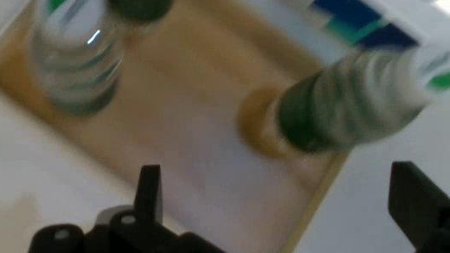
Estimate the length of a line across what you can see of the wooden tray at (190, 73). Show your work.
Physical span ≈ 18.4 cm
Opposite edges: (121, 175), (244, 8)
Span in the image = √((244 - 121)² + (175 - 8)²) = 207 px
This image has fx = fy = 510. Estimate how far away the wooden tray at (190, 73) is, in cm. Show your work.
Distance = focal length · physical span / span in the image = 510 · 18.4 / 207 = 45.3 cm
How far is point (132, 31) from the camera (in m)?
0.436
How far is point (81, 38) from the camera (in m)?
0.257
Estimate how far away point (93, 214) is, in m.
0.402
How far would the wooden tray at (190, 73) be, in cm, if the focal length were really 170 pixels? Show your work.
Distance = focal length · physical span / span in the image = 170 · 18.4 / 207 = 15.1 cm
